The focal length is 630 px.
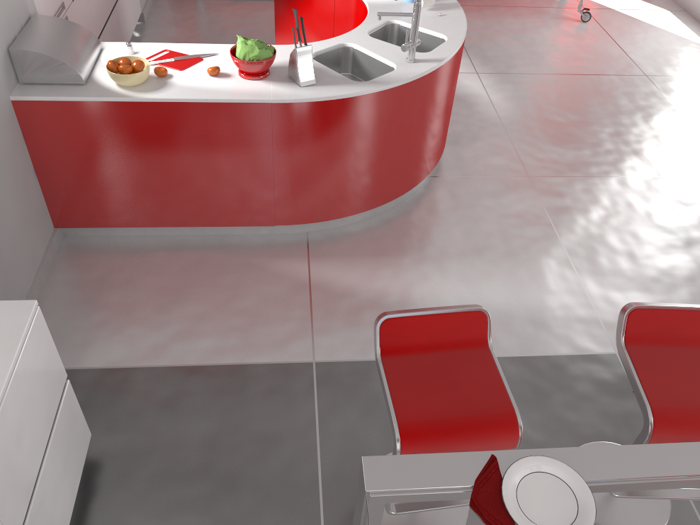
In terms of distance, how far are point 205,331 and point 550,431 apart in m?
1.67

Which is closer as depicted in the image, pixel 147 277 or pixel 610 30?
pixel 147 277

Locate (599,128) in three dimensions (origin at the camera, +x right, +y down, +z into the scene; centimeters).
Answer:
(188, -101, 474)

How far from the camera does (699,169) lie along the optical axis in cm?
440

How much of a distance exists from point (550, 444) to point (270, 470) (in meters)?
1.21

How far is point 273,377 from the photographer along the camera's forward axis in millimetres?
2891

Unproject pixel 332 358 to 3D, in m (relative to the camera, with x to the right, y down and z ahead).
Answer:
(-0.08, 0.46, 2.99)

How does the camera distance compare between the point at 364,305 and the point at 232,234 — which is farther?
the point at 232,234

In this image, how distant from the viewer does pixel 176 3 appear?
6.03 m

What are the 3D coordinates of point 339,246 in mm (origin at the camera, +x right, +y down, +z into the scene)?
(-63, -93, 3588)

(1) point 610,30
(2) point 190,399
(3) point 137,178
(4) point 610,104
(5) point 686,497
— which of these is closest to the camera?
(5) point 686,497

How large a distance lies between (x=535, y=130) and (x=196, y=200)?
2632 millimetres

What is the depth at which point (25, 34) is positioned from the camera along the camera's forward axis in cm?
298

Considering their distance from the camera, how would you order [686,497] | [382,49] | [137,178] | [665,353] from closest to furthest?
[686,497], [665,353], [137,178], [382,49]

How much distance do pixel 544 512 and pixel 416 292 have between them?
6.42 ft

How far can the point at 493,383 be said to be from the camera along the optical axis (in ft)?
6.64

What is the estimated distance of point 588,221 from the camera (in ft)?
12.8

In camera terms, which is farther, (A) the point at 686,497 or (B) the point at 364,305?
(B) the point at 364,305

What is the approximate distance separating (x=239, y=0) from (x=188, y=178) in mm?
3616

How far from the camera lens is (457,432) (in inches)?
74.9

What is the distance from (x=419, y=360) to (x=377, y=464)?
0.61 m

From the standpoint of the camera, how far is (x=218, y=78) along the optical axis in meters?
3.13

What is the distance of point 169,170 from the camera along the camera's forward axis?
323 centimetres
